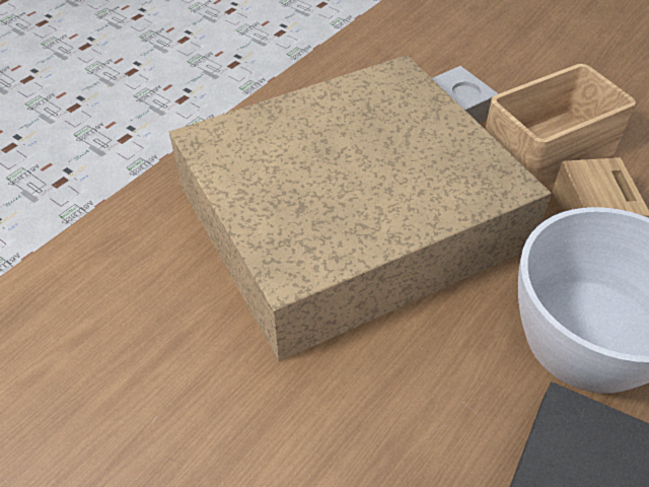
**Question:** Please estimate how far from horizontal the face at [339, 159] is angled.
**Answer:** 0 deg.

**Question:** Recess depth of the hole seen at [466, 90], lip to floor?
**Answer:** 4 millimetres.

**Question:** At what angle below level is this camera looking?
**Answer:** 49 deg.

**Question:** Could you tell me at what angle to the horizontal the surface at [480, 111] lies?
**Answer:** 90 deg.

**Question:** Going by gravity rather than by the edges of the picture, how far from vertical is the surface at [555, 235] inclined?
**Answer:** 9 deg.

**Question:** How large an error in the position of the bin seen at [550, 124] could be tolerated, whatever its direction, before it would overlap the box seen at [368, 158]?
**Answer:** 32 millimetres.

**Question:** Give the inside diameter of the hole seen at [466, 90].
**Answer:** 27 millimetres.

